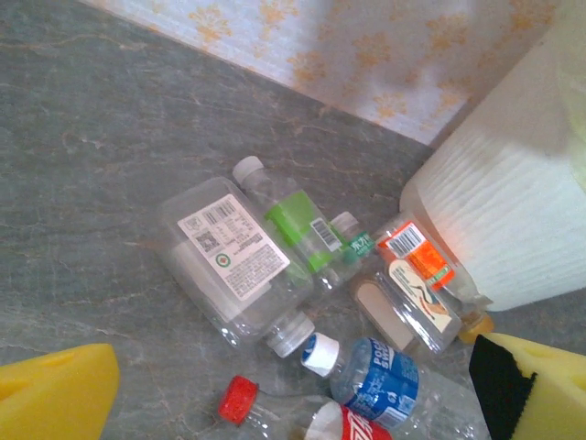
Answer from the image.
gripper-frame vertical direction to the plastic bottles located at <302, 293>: down
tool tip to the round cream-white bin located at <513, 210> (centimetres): 33
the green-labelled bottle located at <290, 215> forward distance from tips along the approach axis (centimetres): 24
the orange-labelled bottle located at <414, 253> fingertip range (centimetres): 32
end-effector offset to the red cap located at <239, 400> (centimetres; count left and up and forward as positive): (+4, -15, +10)
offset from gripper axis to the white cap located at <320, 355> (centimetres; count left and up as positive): (-2, -15)
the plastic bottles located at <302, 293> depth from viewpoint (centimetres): 31
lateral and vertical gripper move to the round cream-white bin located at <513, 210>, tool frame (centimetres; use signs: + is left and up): (-21, -7)
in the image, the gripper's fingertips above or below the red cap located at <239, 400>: above
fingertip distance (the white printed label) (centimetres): 21
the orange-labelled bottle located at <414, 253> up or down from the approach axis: down
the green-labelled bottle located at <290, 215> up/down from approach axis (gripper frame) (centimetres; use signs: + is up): -7
